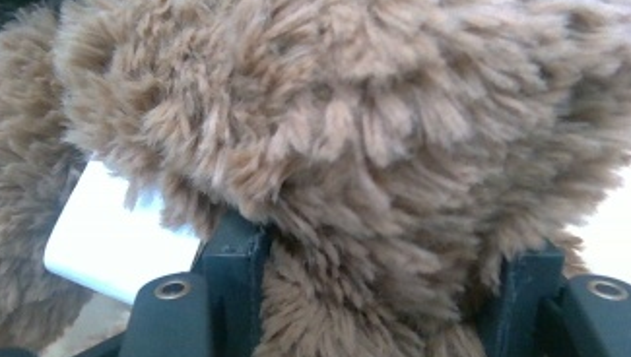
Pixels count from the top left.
> Please compare the spot at pixel <331, 222> and the white tag @ <111, 241> and say which is nearer to the camera.
spot at pixel <331, 222>
> How far is the fur @ <379, 280> from where the picture was taken, in inches? Just the number.
3.1
> Any idea how far the spot at pixel <331, 222> is from the fur @ <379, 280>, in inches? Just the number.
0.6
